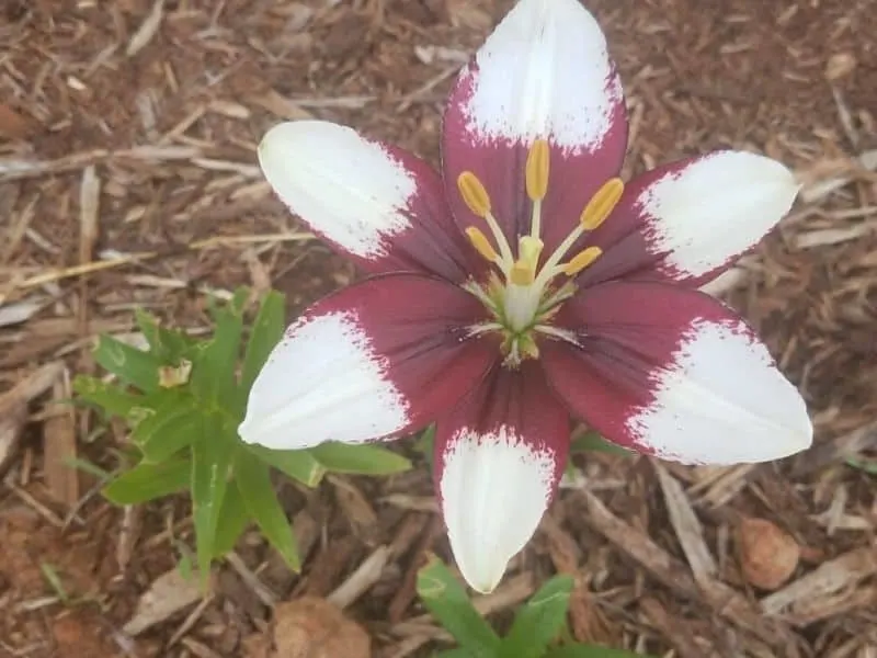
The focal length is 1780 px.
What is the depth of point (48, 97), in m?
0.674
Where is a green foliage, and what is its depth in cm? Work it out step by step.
Pixel: (205, 427)
Opposite edges: (113, 338), (297, 568)
Size in the image = √((297 − 113)² + (568 − 338)²) = 295 px
Real size ≈ 9.0 cm
Depth = focal length × real size ÷ size in the image = 1780 × 9.0 ÷ 295 = 54.3 cm
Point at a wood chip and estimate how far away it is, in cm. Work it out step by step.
Pixel: (682, 577)
Opposite edges: (581, 494), (789, 654)
Size in the image = √((789 − 581)² + (654 − 494)²) = 262 px
Real size ≈ 9.0 cm
Depth = focal length × real size ÷ size in the image = 1780 × 9.0 ÷ 262 = 61.1 cm
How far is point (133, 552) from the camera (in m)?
0.605
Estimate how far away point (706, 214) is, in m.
0.467
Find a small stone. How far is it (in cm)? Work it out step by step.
Pixel: (766, 553)
Opposite edges: (749, 518), (782, 583)
Size in the image = √((782 − 749)² + (583 − 518)²) = 73 px
Real size ≈ 2.5 cm
Depth = focal length × real size ÷ size in the image = 1780 × 2.5 ÷ 73 = 61.0 cm
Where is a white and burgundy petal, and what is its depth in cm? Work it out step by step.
Pixel: (673, 376)
Opposite edges: (559, 324), (811, 435)
Size in the image = √((811 − 559)² + (435 − 324)²) = 275 px
Real size ≈ 7.0 cm
Depth = focal length × real size ÷ size in the image = 1780 × 7.0 ÷ 275 = 45.3 cm
